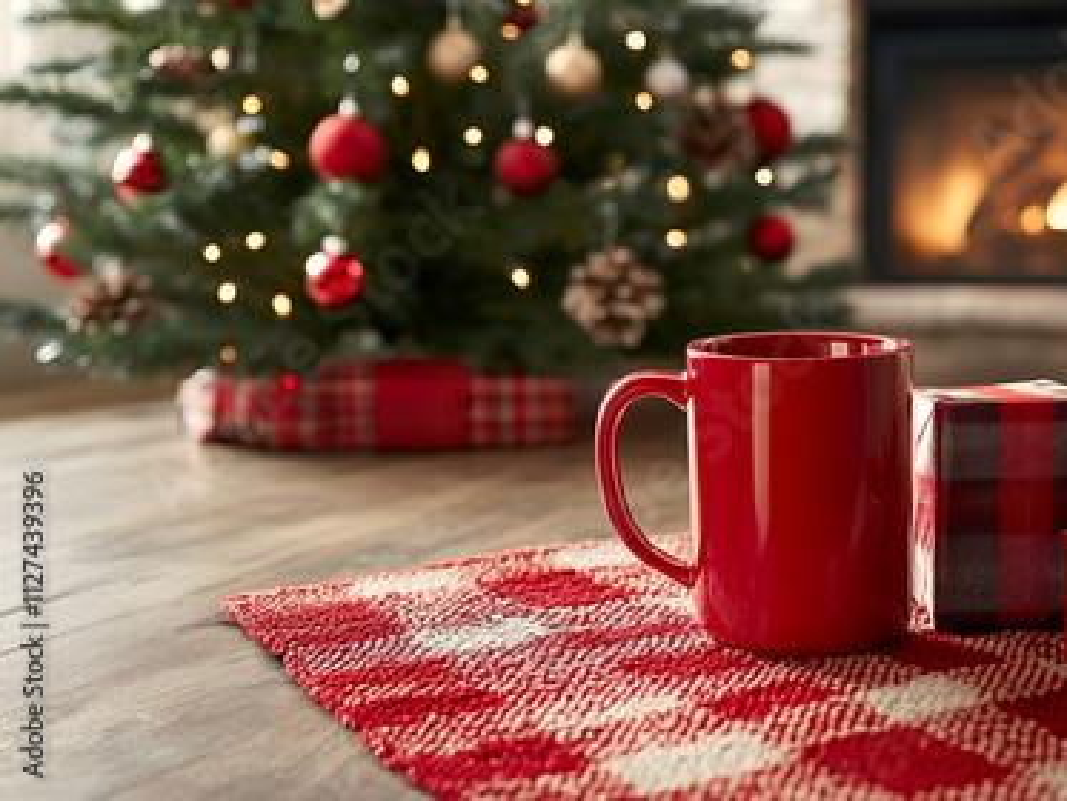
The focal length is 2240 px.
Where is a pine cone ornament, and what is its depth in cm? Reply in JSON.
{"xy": [613, 296], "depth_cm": 154.7}
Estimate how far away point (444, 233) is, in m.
1.540
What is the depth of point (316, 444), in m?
1.518
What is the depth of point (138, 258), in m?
1.563
